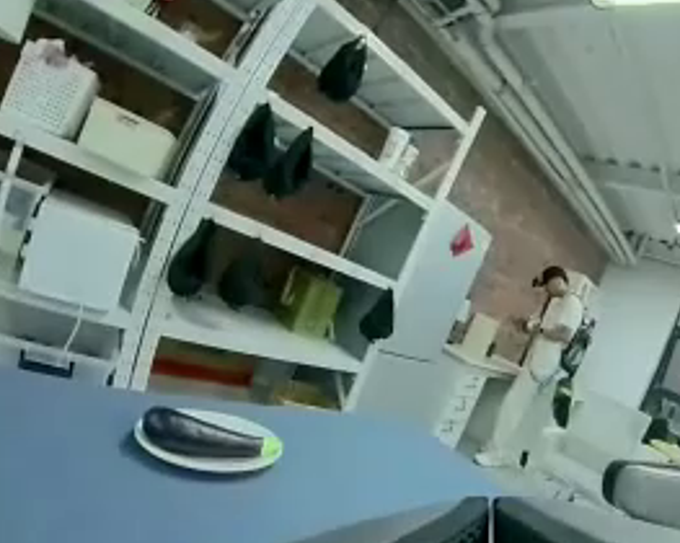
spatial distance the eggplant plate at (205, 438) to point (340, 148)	1.27 metres.
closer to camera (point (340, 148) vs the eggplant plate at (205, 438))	The eggplant plate at (205, 438).
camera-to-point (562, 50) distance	2.10 metres.
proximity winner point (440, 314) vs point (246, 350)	Point (246, 350).
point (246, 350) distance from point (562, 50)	2.53 metres.
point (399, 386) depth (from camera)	2.03 metres.
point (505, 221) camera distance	3.03 metres.
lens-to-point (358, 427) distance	0.66 metres.
